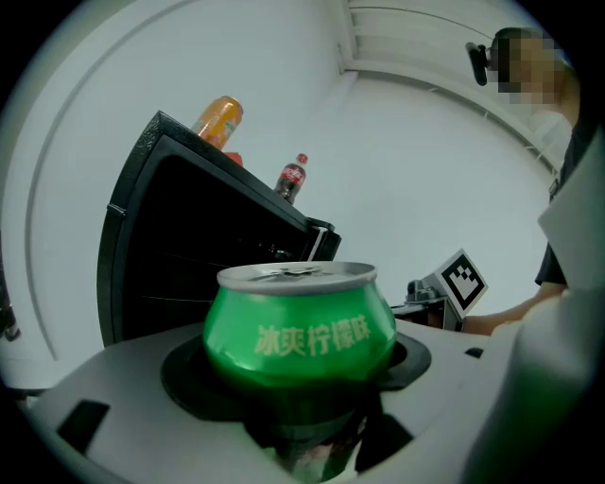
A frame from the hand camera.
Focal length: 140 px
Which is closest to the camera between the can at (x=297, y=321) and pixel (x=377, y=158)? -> can at (x=297, y=321)
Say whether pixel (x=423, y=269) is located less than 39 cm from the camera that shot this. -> no
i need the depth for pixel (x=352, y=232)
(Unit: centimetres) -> 67.4
